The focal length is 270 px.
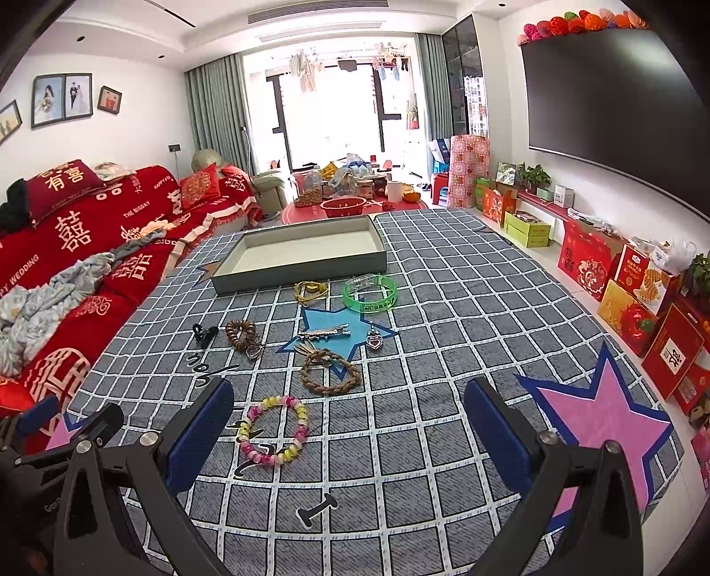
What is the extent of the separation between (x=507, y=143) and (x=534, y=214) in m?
1.01

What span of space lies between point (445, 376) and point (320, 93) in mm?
5001

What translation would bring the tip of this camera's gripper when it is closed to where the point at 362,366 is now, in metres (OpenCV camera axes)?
(0.014, 0.028, 0.142)

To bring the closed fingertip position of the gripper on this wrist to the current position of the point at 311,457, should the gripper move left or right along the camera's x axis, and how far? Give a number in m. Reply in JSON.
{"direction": "left", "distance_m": 0.030}

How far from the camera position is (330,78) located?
3440 mm

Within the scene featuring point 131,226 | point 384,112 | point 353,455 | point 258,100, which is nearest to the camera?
point 353,455

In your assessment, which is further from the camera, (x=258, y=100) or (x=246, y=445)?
(x=258, y=100)

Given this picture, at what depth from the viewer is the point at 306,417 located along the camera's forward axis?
0.22m

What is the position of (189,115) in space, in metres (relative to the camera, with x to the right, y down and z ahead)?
(-2.097, -2.482, 2.525)

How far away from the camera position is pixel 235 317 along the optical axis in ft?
1.21

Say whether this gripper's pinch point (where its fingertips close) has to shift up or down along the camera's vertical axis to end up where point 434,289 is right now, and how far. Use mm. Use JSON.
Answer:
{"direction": "up", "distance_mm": 55}

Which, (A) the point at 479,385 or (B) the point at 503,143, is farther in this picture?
(B) the point at 503,143

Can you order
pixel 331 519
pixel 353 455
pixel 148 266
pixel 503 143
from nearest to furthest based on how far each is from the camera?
1. pixel 331 519
2. pixel 353 455
3. pixel 148 266
4. pixel 503 143

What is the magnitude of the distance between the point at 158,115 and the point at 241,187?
153.5 cm

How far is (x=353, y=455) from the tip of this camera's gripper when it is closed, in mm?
103

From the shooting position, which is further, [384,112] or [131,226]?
[384,112]

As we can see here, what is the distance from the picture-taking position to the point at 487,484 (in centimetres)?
14.9

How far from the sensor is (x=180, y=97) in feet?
7.39

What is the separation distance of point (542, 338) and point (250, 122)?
148.72 inches

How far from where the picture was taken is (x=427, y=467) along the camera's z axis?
0.17m

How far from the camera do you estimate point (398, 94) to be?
359.7cm

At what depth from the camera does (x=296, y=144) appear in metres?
4.26

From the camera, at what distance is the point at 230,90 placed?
244.5 cm

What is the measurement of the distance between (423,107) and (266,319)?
369.4 centimetres

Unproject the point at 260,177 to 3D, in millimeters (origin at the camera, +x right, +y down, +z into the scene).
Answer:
(-872, -1256, 2443)

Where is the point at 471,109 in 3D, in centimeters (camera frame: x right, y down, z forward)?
(136.4, -212.8, 220.6)

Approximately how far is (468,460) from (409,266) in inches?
12.60
